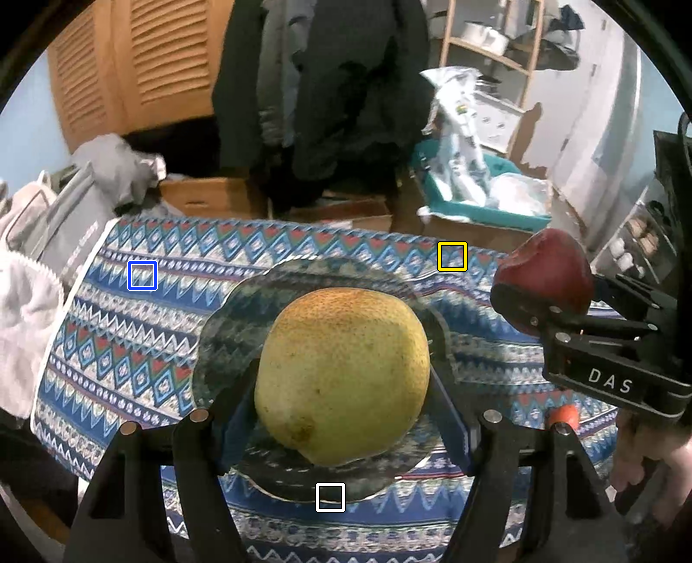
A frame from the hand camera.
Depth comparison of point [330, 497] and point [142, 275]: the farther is point [142, 275].
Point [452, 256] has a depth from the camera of 34.0 cm.
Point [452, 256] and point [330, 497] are 31.7 cm apart.
